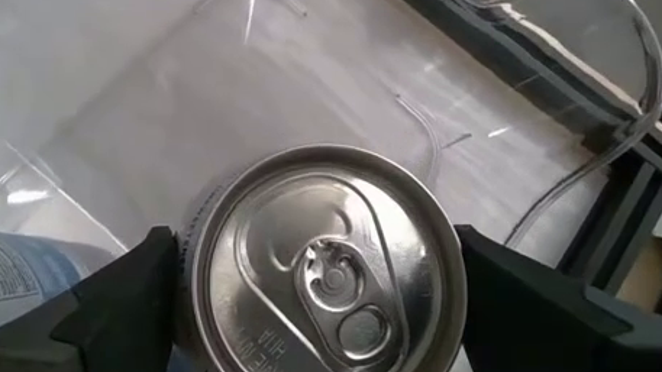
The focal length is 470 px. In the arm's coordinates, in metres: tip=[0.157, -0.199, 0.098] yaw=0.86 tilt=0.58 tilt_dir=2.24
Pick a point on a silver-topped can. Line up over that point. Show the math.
Silver-topped can: at (323, 285)
Where the gripper would land: (315, 247)
Offset right in the picture ≈ -0.003 m
Offset up in the picture ≈ -0.008 m
Picture right, in the arm's axes = (cos(yaw), sin(yaw)) = (cos(0.86), sin(0.86)) = (0.652, 0.758)
Picture up, in the arm's axes = (-sin(yaw), cos(yaw)) = (-0.758, 0.652)
Move = offset right · picture right + offset up · picture up = -0.003 · (0.652, 0.758) + (-0.008) · (-0.758, 0.652) = (0.004, -0.007) m
Goal = tip + move = (0.157, -0.199) + (0.004, -0.007) = (0.161, -0.206) m
Distance to move = √(0.004² + (-0.007)²) = 0.008 m
Lined up already (within 0.02 m)? 0.008 < 0.02, so yes
